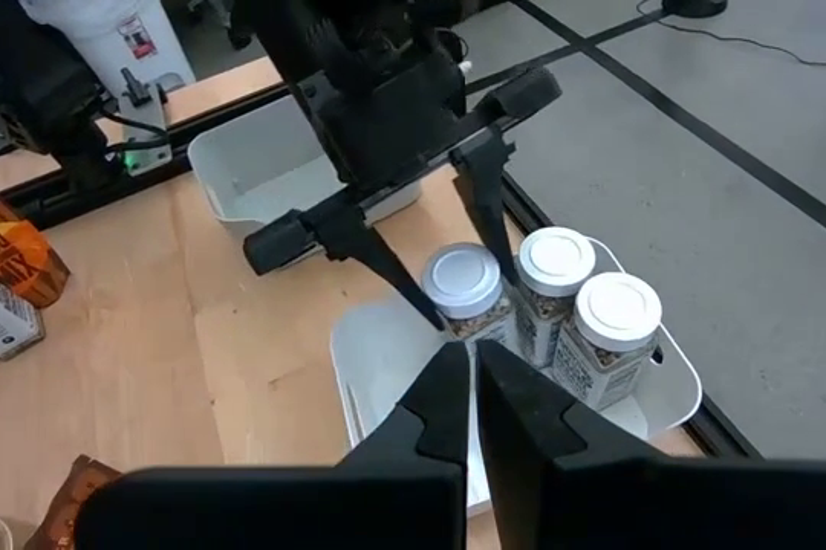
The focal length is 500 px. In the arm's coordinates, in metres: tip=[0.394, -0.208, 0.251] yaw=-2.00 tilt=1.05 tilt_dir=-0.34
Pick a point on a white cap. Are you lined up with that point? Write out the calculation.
White cap: pixel (465, 275)
Spot straight below the gripper: below the image
Error right in the image: about -0.004 m
Error up in the image: about 0.121 m
Image right, in the arm's axes = (cos(yaw), sin(yaw)) = (cos(-2.00), sin(-2.00)) = (-0.416, -0.909)
Image up, in the arm's axes = (-sin(yaw), cos(yaw)) = (0.909, -0.416)
Move = error right * image right + error up * image up = -0.004 * (-0.416, -0.909) + 0.121 * (0.909, -0.416) = (0.112, -0.047) m
Target = tip + move = (0.394, -0.208) + (0.112, -0.047) = (0.506, -0.255) m
Distance to move = sqrt(0.112^2 + (-0.047)^2) = 0.121 m
Lined up (within 0.02 m)? 0.121 >= 0.02, so no
